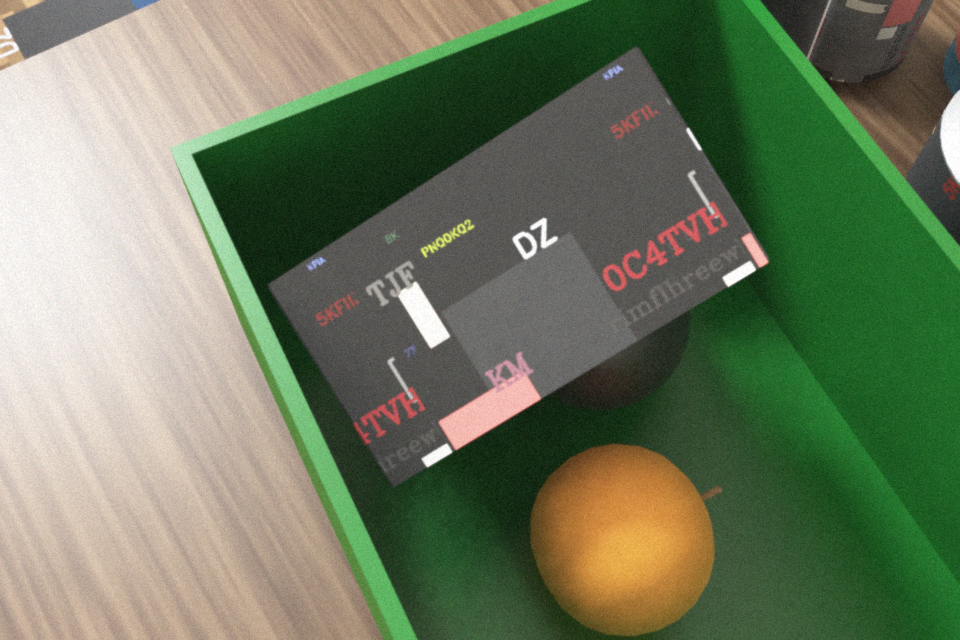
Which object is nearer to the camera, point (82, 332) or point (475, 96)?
point (475, 96)

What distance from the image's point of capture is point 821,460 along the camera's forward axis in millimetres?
432

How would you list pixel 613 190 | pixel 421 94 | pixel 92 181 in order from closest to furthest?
pixel 613 190
pixel 421 94
pixel 92 181

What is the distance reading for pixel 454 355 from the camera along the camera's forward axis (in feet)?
1.086

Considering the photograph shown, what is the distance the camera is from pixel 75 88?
0.518m

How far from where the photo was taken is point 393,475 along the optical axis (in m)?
0.337

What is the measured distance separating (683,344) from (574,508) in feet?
0.265

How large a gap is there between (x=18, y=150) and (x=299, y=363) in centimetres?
17.0

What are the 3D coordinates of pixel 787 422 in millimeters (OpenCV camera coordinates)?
(119, 40, 439)

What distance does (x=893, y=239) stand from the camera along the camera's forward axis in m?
0.360

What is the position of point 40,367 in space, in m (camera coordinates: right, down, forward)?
(-0.176, 0.019, 0.453)

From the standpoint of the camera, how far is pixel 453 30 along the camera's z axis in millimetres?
534

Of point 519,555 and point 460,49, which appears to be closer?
point 460,49

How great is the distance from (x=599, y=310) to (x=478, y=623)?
0.140 metres

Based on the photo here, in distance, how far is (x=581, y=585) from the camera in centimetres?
36.0

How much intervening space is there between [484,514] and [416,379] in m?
0.106

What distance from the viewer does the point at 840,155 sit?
368mm
